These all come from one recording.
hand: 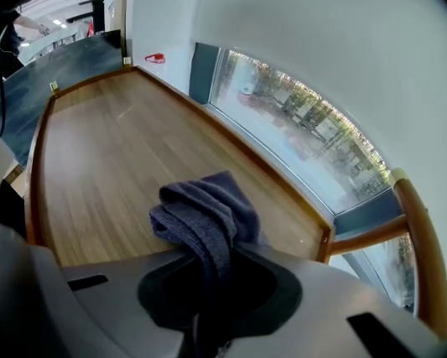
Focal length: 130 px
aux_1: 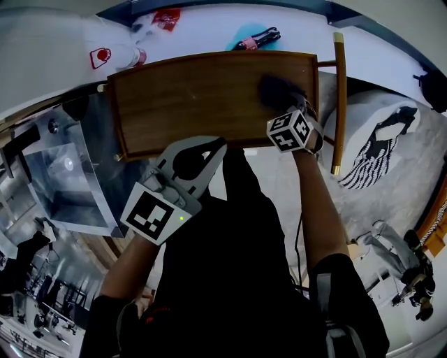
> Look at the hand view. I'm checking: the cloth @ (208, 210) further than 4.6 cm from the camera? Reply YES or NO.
YES
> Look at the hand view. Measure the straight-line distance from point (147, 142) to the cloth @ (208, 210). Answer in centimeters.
It's about 13.4 cm.
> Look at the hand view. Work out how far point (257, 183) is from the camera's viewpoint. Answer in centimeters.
16.8 cm or so.
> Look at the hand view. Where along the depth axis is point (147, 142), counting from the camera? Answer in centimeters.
Somewhere near 15.9 cm.
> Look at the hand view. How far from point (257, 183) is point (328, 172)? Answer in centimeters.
It comes to 56.1 cm.
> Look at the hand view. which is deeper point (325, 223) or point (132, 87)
Point (132, 87), I'd say.
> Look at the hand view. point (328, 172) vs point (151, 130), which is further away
Point (328, 172), by depth.
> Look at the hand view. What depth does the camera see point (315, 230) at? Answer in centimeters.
I'd estimate 15.1 cm.
